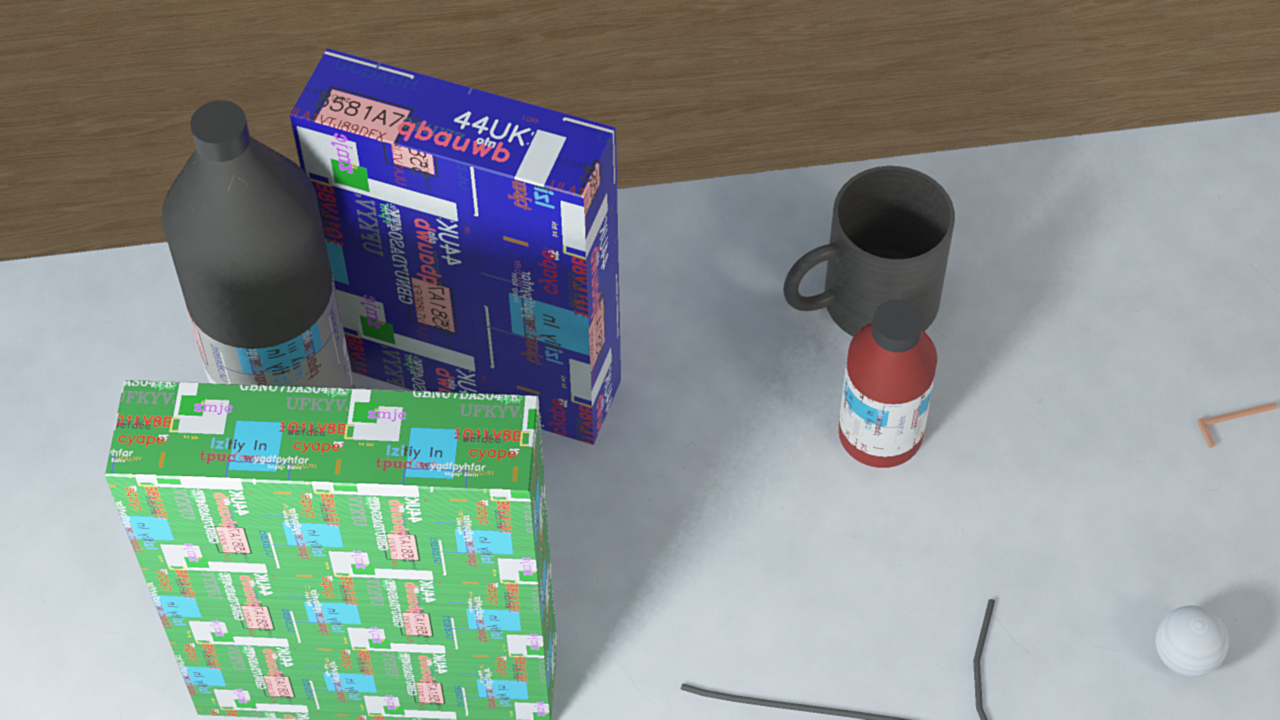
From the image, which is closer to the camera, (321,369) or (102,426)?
(321,369)

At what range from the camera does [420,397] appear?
119.1 cm

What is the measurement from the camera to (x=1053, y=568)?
1.459 m

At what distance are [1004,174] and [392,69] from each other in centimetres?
49.3

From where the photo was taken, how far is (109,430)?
1.518m

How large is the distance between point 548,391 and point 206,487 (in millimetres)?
343

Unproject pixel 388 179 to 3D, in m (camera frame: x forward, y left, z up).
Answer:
(1.339, 0.144, 0.104)

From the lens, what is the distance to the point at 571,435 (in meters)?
1.509

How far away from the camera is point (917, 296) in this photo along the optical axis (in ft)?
4.958

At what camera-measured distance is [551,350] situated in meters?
1.431

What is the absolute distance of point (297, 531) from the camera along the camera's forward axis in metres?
1.206

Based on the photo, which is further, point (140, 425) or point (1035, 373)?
point (1035, 373)

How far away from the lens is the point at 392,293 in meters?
1.441

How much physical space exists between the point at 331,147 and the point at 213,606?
0.879 ft

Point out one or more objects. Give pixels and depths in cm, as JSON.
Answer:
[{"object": "mug", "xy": [882, 229], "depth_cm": 157.0}, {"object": "bottle", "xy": [253, 260], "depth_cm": 129.9}]

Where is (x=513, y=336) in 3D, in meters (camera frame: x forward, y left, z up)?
(1.433, 0.078, 0.014)

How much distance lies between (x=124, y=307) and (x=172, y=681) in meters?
0.283

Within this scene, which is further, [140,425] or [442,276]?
[442,276]
